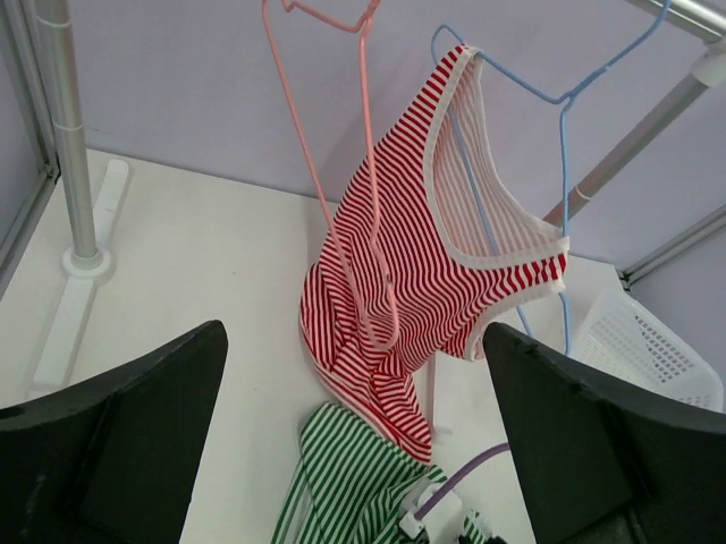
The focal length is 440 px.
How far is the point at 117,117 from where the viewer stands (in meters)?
0.642

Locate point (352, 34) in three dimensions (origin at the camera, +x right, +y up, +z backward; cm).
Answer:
(-1.6, 30.5, -55.3)

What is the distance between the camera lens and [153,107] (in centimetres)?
63.2

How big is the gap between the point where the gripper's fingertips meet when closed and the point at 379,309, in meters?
0.427

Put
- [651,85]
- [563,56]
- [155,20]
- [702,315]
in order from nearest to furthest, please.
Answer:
[155,20]
[563,56]
[651,85]
[702,315]

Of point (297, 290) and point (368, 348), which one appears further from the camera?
point (297, 290)

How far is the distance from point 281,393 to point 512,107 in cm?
52.9

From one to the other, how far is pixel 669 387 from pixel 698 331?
173 millimetres

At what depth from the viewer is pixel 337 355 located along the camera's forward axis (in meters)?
0.621

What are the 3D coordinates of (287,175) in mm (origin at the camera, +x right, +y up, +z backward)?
(-132, 173, -755)

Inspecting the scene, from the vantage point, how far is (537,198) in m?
0.826

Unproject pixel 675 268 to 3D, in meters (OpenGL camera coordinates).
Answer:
(0.684, 0.018, -0.962)

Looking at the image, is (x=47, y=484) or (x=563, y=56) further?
(x=563, y=56)

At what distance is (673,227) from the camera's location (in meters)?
0.918

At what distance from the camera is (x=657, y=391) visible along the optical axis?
82.3cm

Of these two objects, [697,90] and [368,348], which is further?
[368,348]

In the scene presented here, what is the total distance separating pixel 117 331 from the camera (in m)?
0.558

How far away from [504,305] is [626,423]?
1.203ft

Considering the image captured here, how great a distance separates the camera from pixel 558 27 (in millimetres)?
554

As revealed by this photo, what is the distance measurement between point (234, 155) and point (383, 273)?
1.086ft

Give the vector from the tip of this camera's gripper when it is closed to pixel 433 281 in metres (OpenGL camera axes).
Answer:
(0.081, 0.013, -0.355)

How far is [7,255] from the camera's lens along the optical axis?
0.570 meters

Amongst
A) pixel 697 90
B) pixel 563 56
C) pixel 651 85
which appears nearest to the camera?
pixel 697 90

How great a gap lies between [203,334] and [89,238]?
493 millimetres

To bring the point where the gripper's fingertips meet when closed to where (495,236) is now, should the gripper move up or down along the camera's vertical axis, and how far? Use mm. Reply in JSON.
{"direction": "up", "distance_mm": 59}

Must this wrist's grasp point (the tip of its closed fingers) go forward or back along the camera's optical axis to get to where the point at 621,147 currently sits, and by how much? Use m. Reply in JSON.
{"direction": "forward", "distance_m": 0.264}

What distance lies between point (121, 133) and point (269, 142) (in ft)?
0.728
